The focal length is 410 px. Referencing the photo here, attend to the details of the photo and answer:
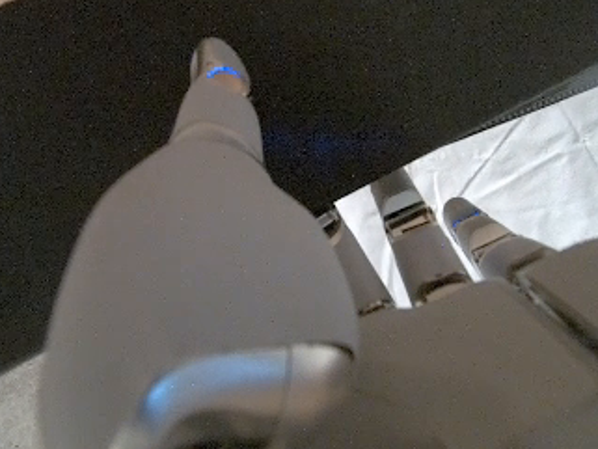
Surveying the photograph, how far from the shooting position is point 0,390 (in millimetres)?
661

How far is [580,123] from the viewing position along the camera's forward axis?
1.449 ft

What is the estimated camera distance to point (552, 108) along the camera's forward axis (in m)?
0.453

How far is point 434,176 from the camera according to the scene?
557 millimetres

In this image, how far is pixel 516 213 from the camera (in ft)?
1.676

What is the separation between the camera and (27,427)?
66.8 centimetres

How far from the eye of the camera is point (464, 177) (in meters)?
0.534

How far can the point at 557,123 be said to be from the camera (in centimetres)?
45.4
